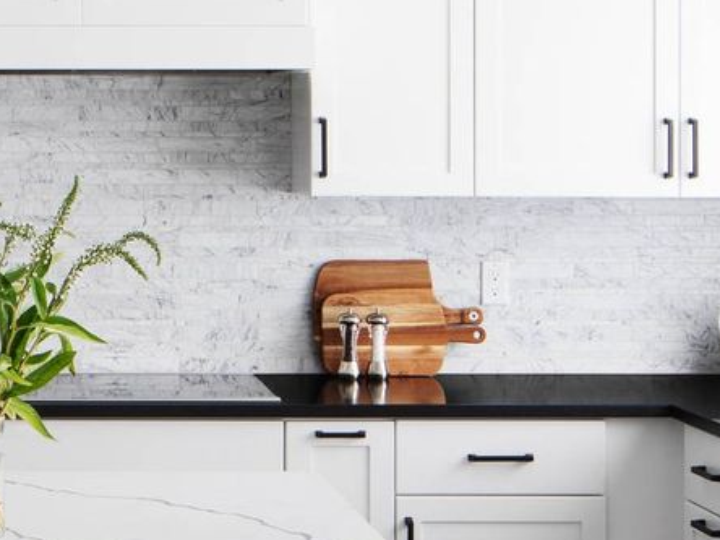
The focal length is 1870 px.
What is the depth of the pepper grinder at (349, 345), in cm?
466.0
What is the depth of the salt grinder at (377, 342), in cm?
464.5
